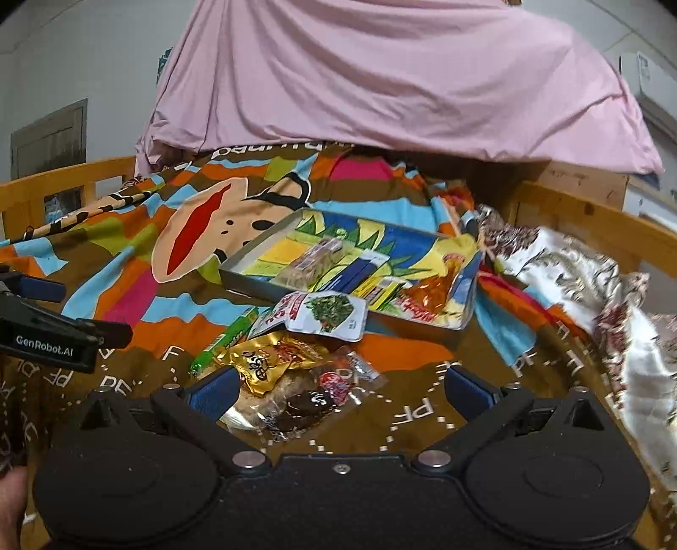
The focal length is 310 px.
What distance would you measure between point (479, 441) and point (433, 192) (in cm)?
68.0

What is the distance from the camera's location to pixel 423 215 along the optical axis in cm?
63.0

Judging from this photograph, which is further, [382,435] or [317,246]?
[317,246]

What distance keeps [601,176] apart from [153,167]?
115.8 cm

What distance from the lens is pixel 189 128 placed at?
2.654 ft

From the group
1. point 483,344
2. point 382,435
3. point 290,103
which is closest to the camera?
point 382,435

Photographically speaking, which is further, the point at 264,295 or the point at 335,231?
the point at 335,231

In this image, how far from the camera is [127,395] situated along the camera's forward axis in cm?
21.6

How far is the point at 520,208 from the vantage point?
71.6 centimetres

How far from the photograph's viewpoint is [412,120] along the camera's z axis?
0.686m

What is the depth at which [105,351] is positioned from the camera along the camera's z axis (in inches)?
10.11

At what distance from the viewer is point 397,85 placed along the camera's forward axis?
0.660 meters

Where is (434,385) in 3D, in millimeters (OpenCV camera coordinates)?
(82, 83, 263)

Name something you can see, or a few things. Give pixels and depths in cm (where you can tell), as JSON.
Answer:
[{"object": "white seaweed pouch", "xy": [328, 315], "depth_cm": 33.1}, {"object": "floral satin cloth", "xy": [571, 271], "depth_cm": 37.4}, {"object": "shallow grey tray", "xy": [250, 281], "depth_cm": 43.4}, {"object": "gold packet", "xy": [271, 358], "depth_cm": 27.2}, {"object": "green stick pack", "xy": [222, 341]}, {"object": "wooden rail", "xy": [593, 216], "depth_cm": 41.6}]

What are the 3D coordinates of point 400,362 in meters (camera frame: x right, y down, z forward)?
(0.060, 0.072, 0.313)

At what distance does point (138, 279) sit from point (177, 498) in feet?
1.480

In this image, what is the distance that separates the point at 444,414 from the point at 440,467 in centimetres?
19.4

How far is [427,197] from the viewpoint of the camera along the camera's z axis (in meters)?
0.667
